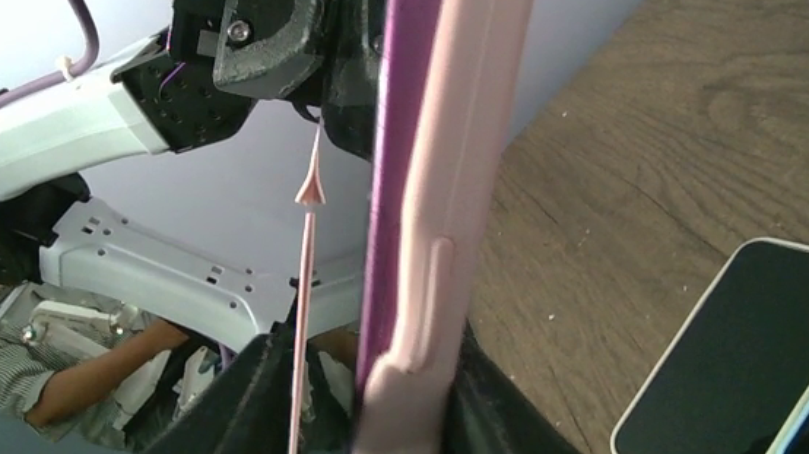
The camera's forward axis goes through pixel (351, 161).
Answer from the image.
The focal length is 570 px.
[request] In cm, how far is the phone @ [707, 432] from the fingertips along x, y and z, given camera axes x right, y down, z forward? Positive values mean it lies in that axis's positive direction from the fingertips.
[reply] 17.5, 10.0, 18.5
